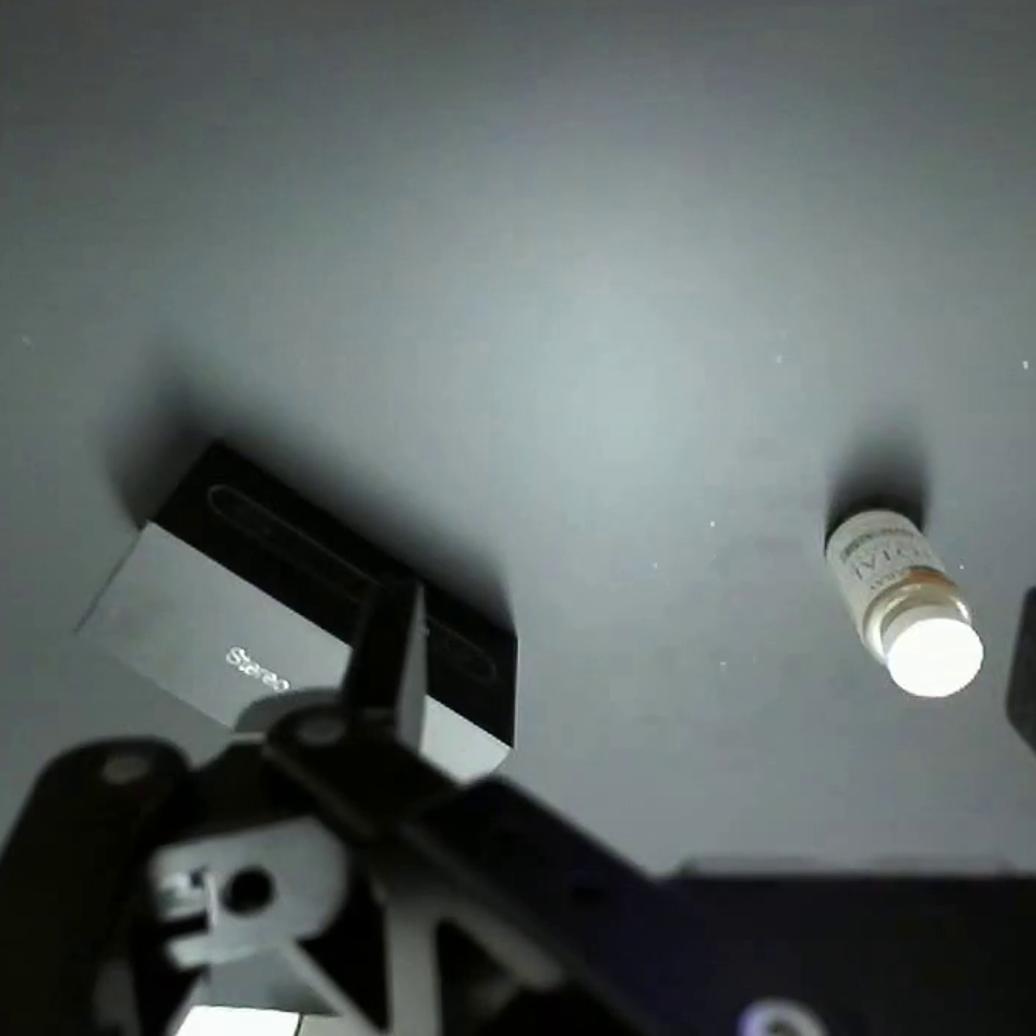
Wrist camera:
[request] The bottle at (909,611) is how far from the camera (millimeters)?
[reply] 493
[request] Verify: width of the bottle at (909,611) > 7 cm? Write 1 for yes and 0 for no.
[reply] 0
